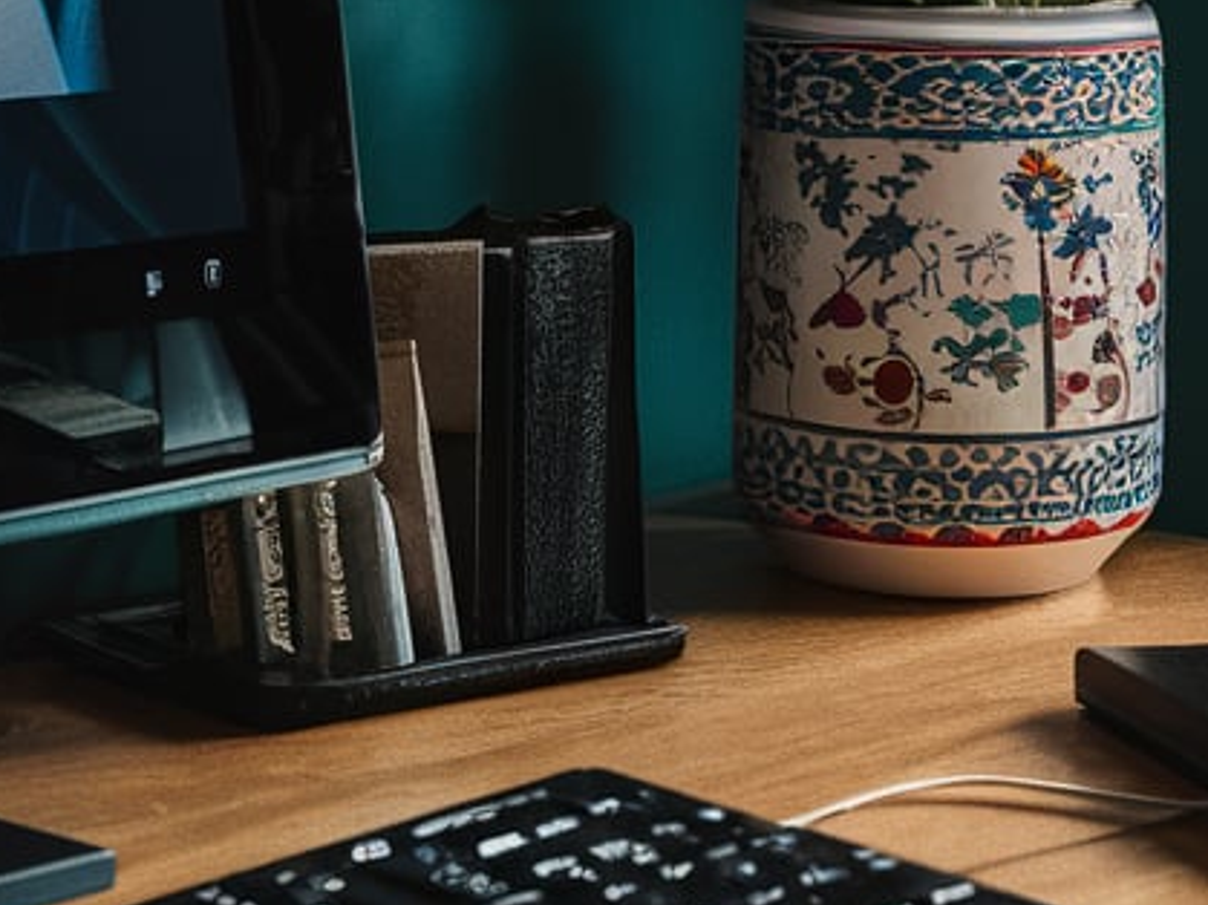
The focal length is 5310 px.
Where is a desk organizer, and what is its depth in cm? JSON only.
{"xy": [431, 505], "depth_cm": 133.6}
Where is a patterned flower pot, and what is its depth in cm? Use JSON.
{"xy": [952, 295], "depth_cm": 140.6}
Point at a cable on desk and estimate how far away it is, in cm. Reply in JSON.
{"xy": [1050, 785], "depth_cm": 125.2}
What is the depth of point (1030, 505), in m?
1.416
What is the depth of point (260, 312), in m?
1.279
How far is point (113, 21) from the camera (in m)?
1.271
